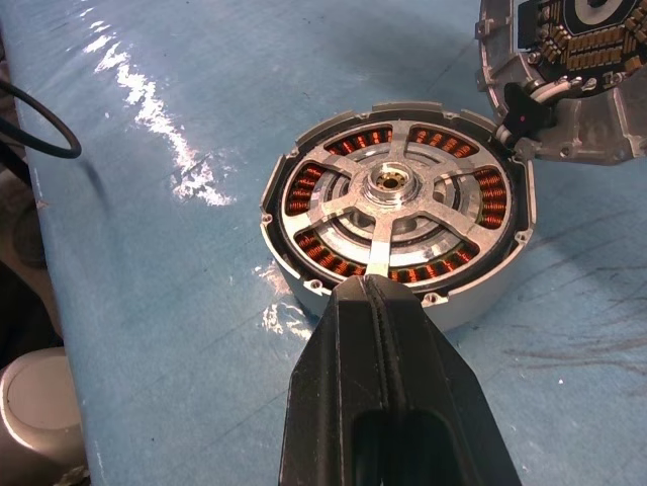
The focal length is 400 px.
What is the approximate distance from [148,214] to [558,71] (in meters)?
0.186

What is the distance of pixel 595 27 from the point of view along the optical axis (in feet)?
0.362

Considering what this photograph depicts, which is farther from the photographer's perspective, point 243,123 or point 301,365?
point 243,123

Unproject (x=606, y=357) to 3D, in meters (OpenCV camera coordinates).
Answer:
(0.092, 0.037, 0.128)

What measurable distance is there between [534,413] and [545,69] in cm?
11.0

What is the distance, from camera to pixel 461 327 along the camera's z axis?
5.68 inches

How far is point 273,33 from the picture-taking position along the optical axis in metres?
0.284

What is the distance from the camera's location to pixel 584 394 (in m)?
0.124

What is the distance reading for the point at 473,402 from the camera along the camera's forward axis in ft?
0.203

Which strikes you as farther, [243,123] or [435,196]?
[243,123]

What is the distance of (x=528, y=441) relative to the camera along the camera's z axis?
120 mm

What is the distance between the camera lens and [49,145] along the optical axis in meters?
0.230

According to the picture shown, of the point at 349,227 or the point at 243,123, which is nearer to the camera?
the point at 349,227

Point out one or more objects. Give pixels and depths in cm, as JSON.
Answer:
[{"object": "spoked rotor", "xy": [393, 208], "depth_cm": 13.9}]

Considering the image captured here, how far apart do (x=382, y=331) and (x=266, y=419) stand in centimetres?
8.3

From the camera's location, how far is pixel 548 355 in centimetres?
13.2

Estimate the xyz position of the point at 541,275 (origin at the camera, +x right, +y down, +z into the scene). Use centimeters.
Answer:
(8.2, 1.2, 14.8)

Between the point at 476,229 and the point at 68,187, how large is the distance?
22.6 cm
